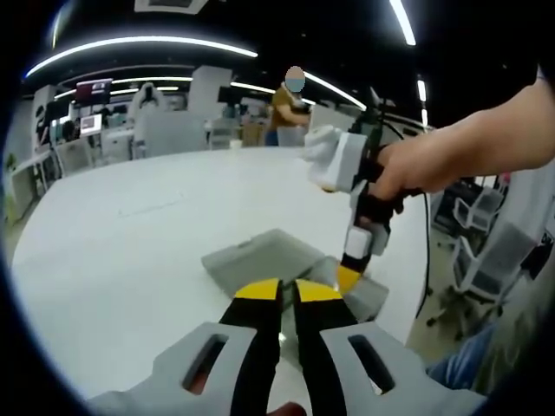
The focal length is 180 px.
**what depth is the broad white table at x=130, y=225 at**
30.9cm

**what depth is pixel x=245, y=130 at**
403.1cm

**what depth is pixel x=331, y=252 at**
36.3cm

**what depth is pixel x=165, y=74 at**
325.8cm

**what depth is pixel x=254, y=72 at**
420.5cm

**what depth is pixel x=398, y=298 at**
25.3cm

